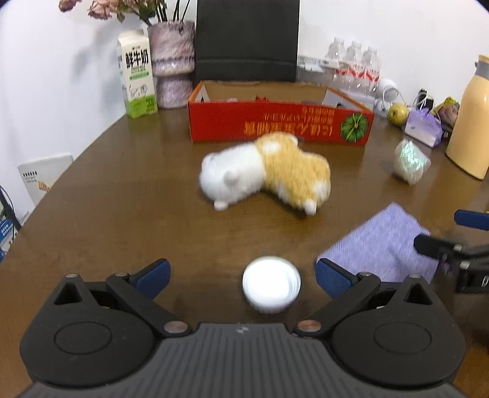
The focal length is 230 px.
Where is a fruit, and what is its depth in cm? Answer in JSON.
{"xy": [397, 113], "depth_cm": 50.0}
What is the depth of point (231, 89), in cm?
50.4
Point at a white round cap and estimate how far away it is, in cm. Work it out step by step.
Pixel: (271, 284)
Edge pixels: (241, 284), (301, 284)
Apparent span = 301 − 241 = 60 px
Physical span ≈ 4.1 cm
Depth = focal length × physical span ÷ apparent span = 230 × 4.1 ÷ 60 = 15.7 cm
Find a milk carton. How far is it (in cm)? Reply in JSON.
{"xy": [136, 75], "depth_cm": 43.9}
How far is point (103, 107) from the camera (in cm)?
61.3
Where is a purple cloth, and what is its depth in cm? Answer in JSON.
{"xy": [388, 242], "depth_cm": 19.2}
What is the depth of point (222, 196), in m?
0.217
